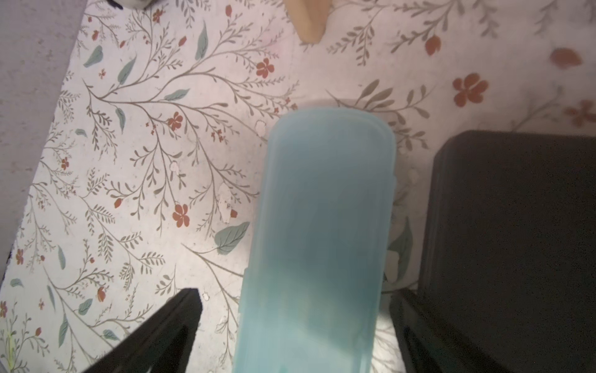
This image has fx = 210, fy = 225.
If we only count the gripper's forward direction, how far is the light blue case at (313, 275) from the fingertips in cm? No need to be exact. 3 centimeters.
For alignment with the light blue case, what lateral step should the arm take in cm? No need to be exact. Right: 1 centimeter.
